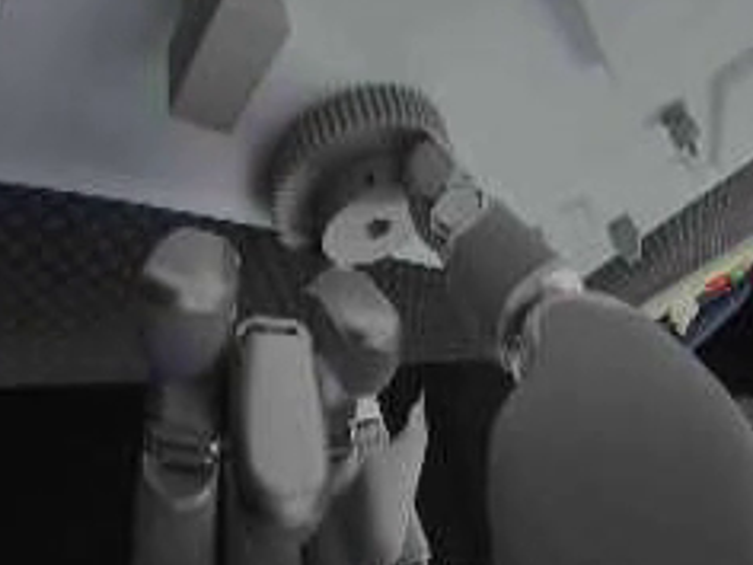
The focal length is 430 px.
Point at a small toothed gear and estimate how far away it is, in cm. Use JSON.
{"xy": [352, 145], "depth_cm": 11.2}
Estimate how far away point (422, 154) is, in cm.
11.2
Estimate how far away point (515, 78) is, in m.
0.127
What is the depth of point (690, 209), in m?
0.338
